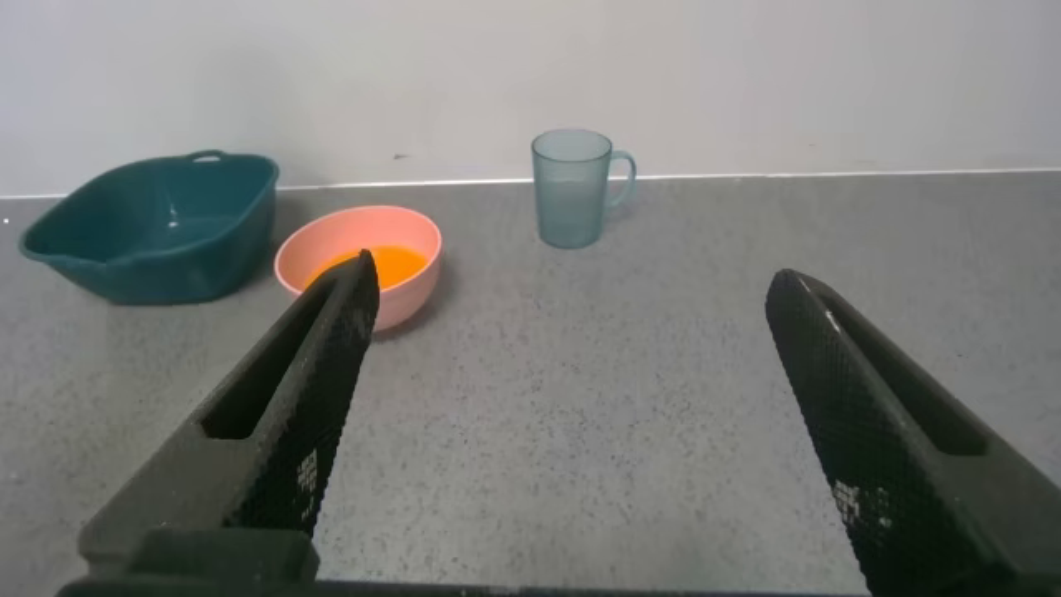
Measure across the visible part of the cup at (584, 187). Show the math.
Real size ≈ 12.4 cm
Edge pixels: (584, 131), (584, 246)
Apparent size = 246 - 131 = 115 px
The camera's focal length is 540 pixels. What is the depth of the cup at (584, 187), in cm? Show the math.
Distance from the camera = focal length × real size / apparent size = 540 × 12.4 / 115 = 58.2 cm
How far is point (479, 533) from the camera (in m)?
0.352
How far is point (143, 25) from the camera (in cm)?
61.5
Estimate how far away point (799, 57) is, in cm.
64.2
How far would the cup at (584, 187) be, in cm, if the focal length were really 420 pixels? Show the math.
Distance from the camera = focal length × real size / apparent size = 420 × 12.4 / 115 = 45.3 cm
